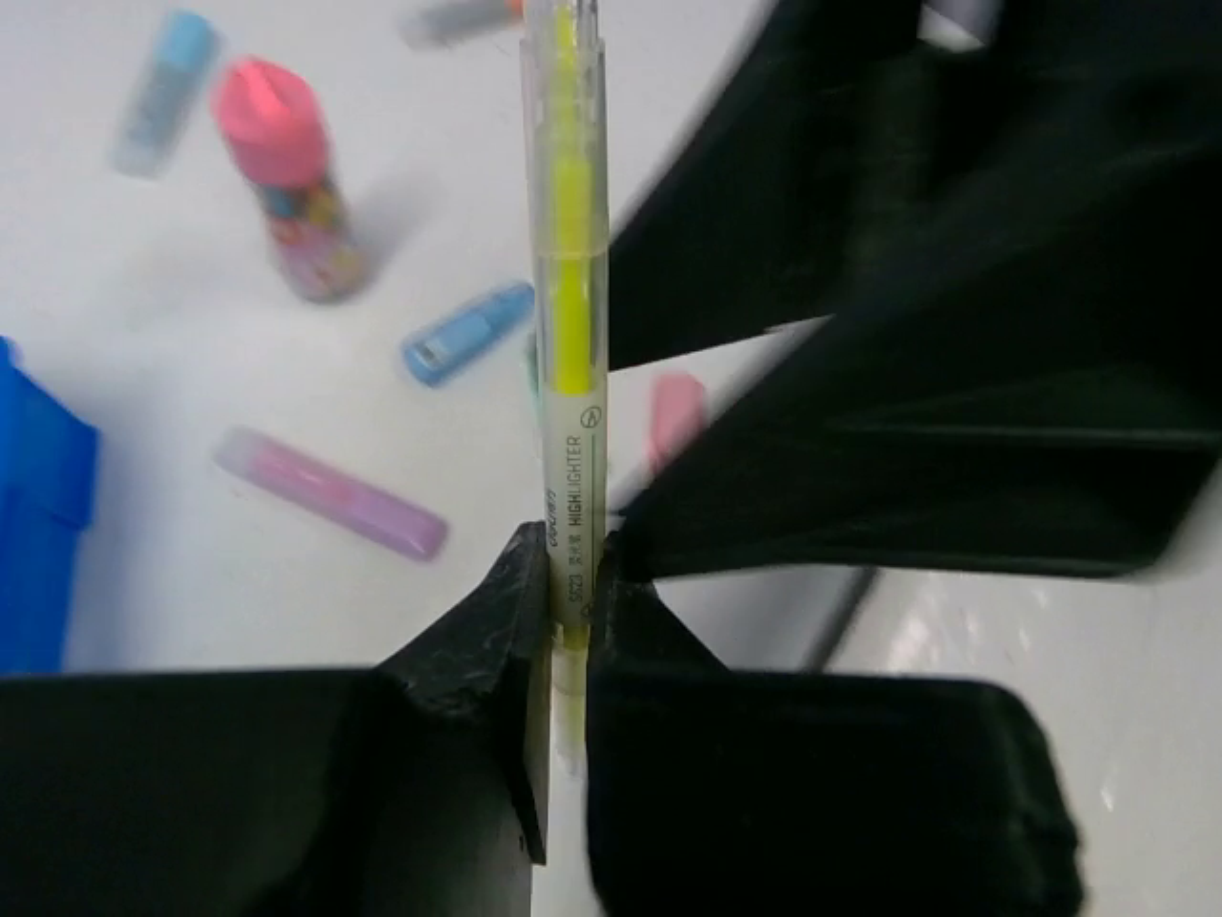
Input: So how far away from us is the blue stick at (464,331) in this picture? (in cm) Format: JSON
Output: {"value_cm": 40.4}
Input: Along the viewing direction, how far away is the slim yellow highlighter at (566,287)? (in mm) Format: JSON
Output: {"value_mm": 94}
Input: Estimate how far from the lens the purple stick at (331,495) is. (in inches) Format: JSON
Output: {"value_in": 14.3}
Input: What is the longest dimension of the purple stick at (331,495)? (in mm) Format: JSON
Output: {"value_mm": 122}
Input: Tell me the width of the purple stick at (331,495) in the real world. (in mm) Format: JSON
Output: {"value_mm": 24}
